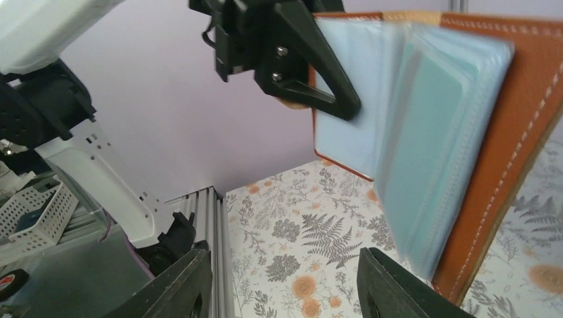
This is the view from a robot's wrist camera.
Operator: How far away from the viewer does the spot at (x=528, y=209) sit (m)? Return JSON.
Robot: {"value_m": 0.474}
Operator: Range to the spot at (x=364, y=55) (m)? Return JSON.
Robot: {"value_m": 0.155}
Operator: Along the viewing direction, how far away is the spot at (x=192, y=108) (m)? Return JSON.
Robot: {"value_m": 0.691}
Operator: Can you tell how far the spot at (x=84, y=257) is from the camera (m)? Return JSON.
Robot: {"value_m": 0.697}
